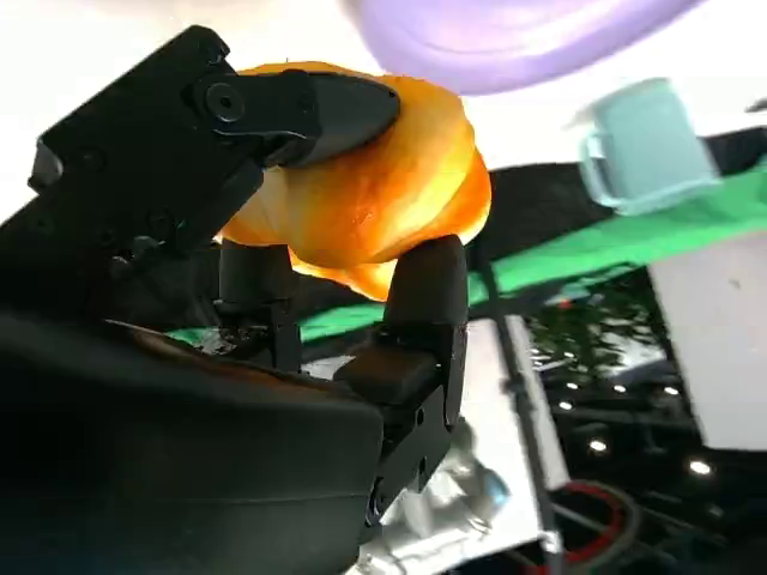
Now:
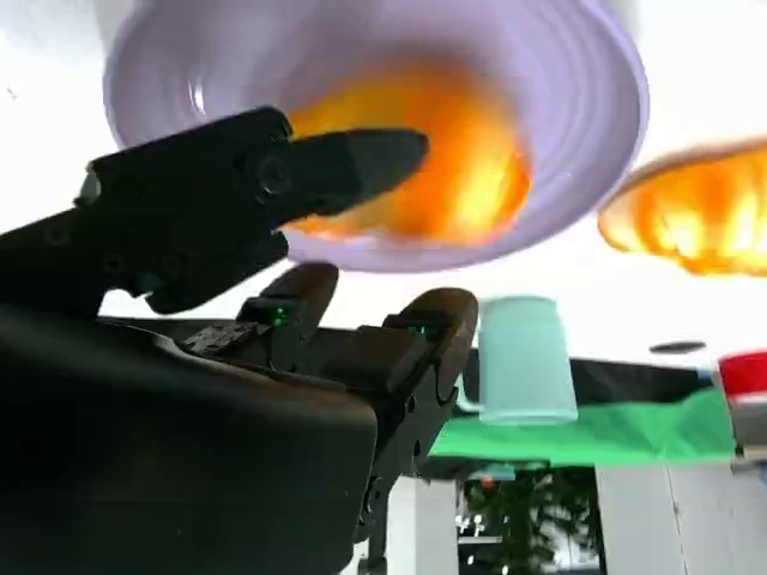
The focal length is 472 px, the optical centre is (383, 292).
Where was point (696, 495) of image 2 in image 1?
[756, 264]
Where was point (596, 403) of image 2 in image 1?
hidden
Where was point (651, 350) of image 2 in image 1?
[747, 112]
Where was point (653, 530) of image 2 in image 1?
[717, 307]
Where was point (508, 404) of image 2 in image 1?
[647, 189]
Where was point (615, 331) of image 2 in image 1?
[715, 99]
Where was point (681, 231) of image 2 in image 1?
out of view
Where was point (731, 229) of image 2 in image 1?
out of view
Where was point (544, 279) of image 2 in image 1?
[664, 56]
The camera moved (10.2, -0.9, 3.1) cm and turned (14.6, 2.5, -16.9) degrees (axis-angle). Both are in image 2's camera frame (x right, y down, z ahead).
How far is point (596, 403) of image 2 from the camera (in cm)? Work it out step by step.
Same point in image 1: hidden, so can't triangulate
Depth: about 80.4 cm
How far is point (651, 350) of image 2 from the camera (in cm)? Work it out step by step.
Same point in image 1: (747, 112)
Lens distortion: small
Corrected for the turn = (747, 112) rotated by (-14.6, -2.5, 16.9) degrees = (721, 343)
Shift in x = 721 - 651 = 70 px
Pixels from centre = 721 - 383 = 338 px
Depth = (focal length * move right - pixels from centre * move ahead) / shift = (472 * 10.2 - 338 * 3.1) / 70 = (4814.4 - 1047.8) / 70 = 3766.6 / 70 = 53.8 cm
